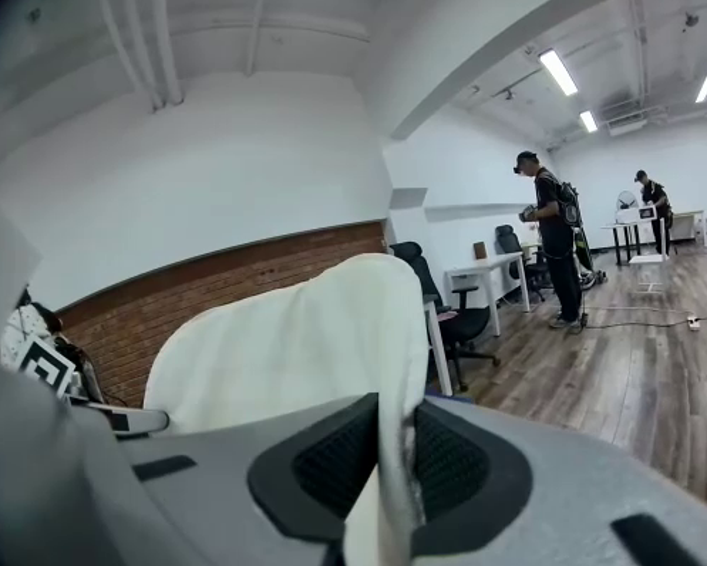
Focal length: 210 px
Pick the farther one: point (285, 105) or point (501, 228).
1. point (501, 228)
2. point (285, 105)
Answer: 1
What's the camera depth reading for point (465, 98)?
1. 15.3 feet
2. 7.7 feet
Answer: 2
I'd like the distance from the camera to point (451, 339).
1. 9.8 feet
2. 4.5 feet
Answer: 2
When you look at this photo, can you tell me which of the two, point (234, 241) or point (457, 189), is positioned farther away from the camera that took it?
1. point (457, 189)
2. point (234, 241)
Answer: 1
